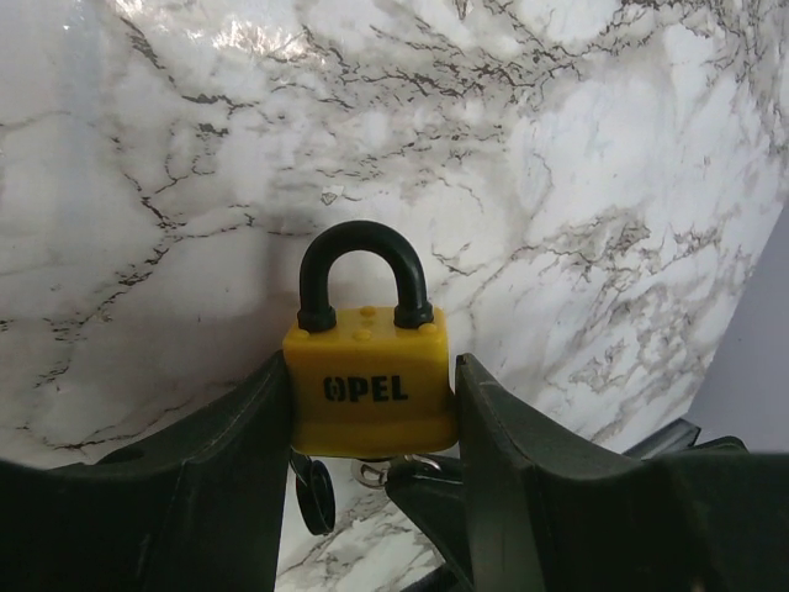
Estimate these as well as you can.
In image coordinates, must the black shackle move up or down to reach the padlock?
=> down
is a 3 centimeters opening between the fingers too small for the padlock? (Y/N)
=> Y
